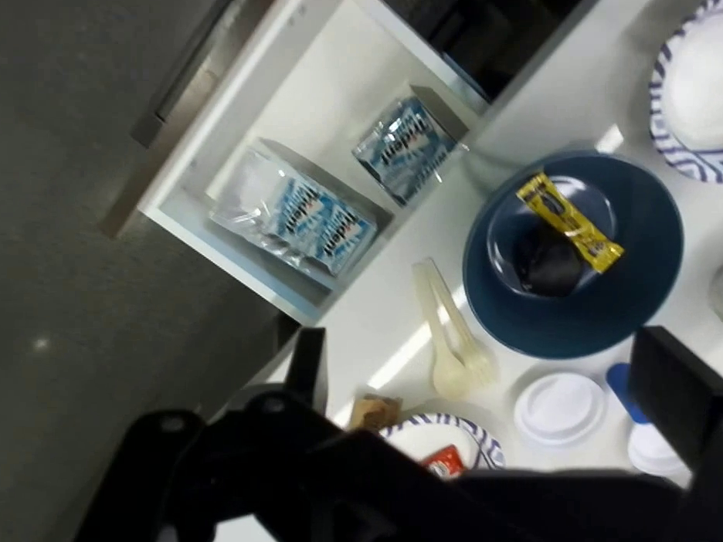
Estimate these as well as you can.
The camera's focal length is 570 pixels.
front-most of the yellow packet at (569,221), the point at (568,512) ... point at (568,512)
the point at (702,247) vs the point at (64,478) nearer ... point at (702,247)
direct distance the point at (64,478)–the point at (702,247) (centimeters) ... 173.4
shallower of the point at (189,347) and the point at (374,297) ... point at (374,297)
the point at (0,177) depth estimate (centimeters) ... 131.8
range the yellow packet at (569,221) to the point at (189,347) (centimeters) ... 119.1
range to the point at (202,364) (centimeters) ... 149.0
